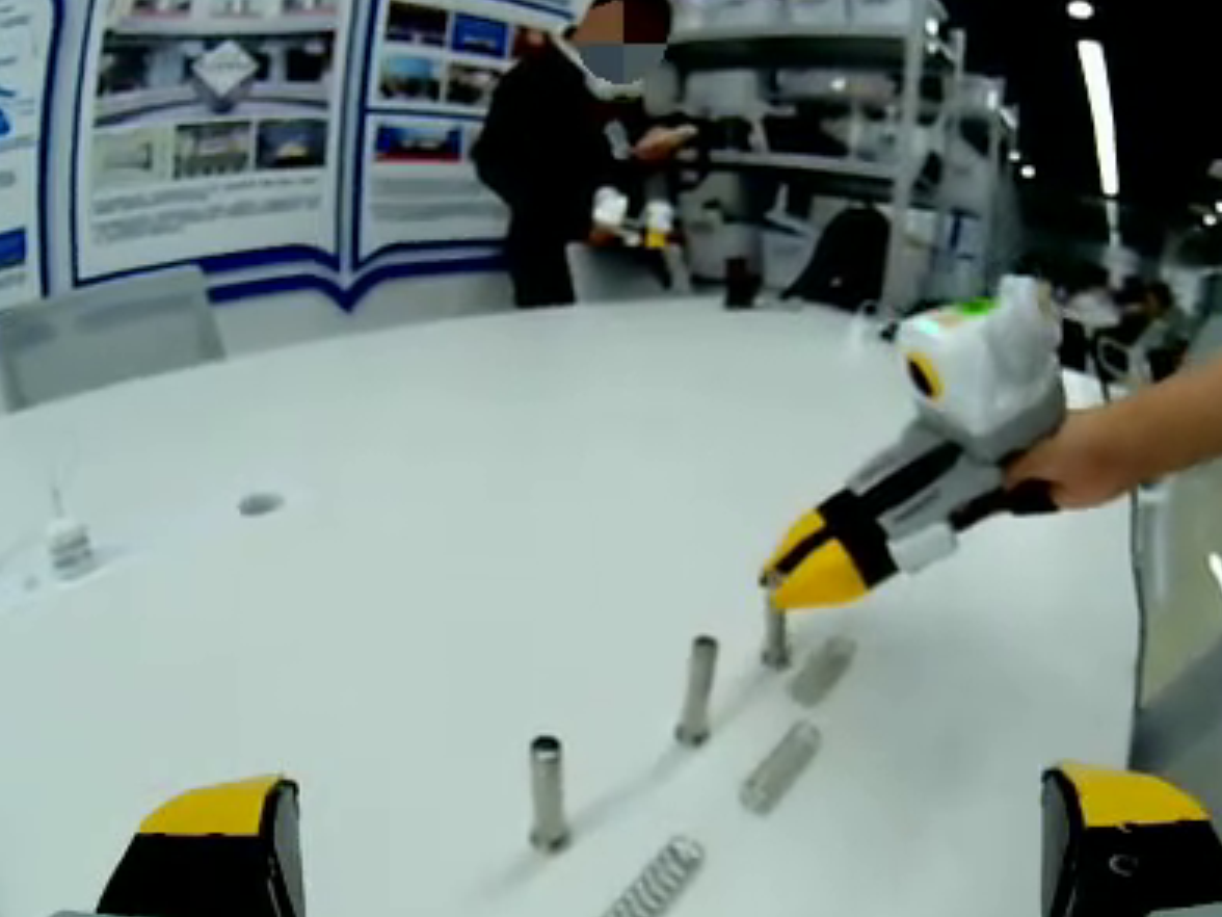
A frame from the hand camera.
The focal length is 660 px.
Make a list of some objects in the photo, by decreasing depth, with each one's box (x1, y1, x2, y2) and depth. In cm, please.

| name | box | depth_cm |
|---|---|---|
| white storage box | [683, 69, 761, 115] | 303.2 |
| white storage box | [957, 75, 1004, 119] | 263.7 |
| metal storage shelf | [667, 25, 957, 75] | 232.4 |
| metal storage shelf | [711, 150, 898, 196] | 213.0 |
| metal cylindrical pin | [676, 636, 717, 745] | 29.6 |
| metal spring | [742, 724, 820, 814] | 28.6 |
| metal cylindrical pin | [530, 736, 570, 852] | 23.1 |

